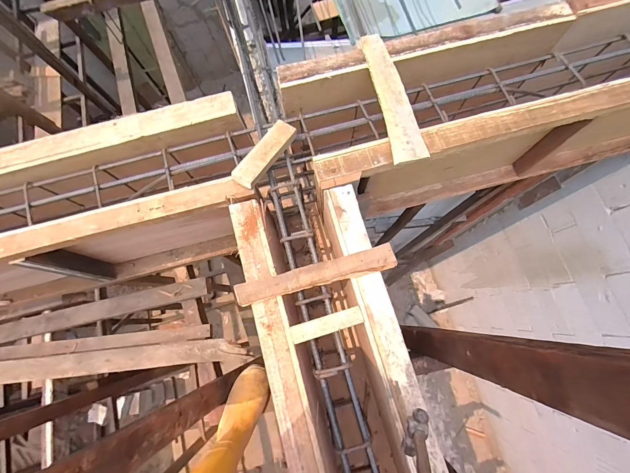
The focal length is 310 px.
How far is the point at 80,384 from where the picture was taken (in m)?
1.042

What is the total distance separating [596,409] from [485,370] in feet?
0.764

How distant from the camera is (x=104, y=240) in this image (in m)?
0.893

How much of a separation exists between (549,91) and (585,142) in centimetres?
24.3

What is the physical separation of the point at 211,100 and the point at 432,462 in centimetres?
92.6

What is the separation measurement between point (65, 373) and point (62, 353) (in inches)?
2.54

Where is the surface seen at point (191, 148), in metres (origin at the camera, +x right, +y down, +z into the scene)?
(-0.334, -0.238, 0.832)

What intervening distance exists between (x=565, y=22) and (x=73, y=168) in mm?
1324

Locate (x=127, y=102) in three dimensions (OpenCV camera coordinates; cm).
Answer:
(-139.9, -99.7, 230.2)

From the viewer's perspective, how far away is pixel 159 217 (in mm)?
717

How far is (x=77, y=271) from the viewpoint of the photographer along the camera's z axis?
0.894 metres

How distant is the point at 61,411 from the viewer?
98.1 centimetres

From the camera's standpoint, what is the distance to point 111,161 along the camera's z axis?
0.802 meters

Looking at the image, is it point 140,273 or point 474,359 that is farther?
point 140,273

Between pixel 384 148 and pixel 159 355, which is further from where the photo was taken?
pixel 159 355

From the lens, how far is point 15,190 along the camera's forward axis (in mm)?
788

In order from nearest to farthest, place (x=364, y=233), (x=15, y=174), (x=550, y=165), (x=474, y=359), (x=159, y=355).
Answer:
(x=474, y=359)
(x=364, y=233)
(x=15, y=174)
(x=159, y=355)
(x=550, y=165)

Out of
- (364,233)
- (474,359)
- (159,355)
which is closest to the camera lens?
(474,359)

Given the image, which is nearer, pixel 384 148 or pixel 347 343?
pixel 384 148

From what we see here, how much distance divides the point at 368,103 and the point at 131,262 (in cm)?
88.9

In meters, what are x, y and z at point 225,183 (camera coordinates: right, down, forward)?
(-0.208, -0.124, 0.717)

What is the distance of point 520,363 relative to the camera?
0.430 metres

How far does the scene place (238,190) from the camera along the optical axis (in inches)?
28.44
